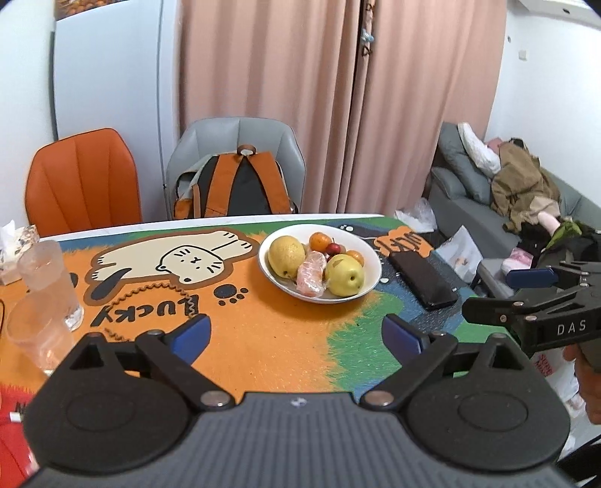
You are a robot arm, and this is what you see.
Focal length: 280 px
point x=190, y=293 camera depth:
41.7 cm
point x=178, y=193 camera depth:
83.3 cm
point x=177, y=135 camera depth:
116.3 cm
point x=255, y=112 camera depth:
146.0 cm
